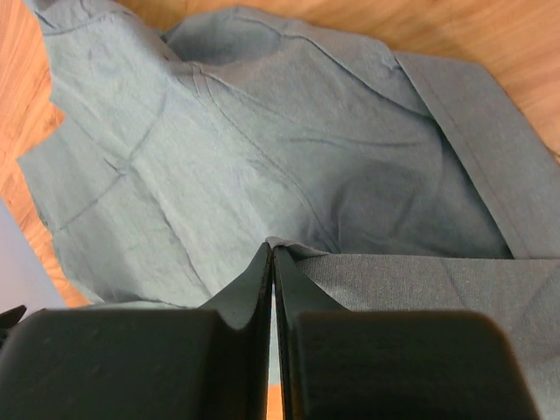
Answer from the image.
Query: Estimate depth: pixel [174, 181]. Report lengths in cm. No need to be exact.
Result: 33 cm
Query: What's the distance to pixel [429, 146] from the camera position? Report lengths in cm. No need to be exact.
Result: 18 cm
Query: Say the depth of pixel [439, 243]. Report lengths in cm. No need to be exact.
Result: 21 cm
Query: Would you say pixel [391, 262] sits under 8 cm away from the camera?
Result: Nope
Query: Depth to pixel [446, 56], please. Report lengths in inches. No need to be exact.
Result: 7 in
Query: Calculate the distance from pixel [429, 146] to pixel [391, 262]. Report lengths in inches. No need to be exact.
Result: 3 in
